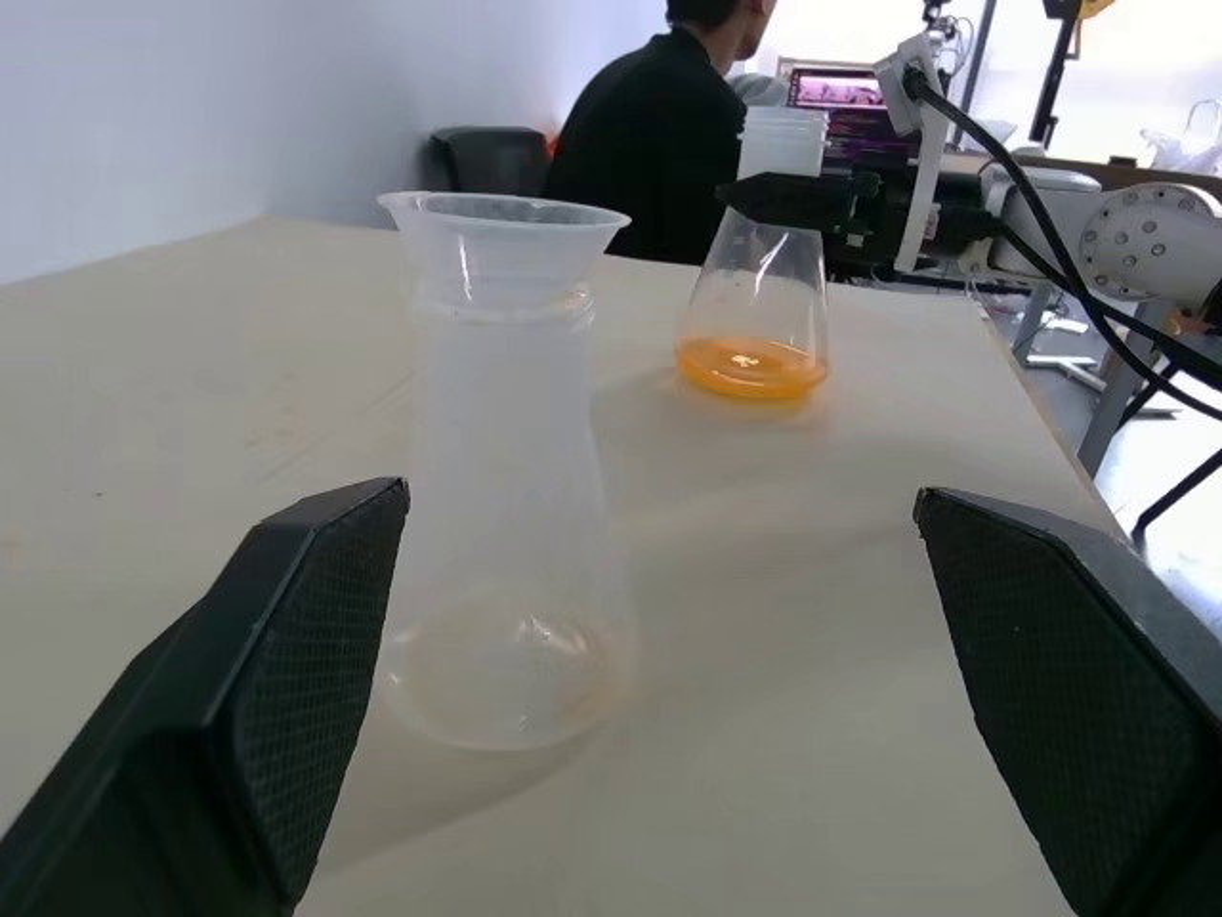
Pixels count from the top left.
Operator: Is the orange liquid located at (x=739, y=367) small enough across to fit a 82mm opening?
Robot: Yes.
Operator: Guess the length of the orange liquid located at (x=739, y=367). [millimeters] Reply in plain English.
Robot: The span of the orange liquid located at (x=739, y=367) along its longest direction is 86mm.
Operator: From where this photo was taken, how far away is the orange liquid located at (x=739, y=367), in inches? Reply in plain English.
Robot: The orange liquid located at (x=739, y=367) is at a depth of 17.2in.
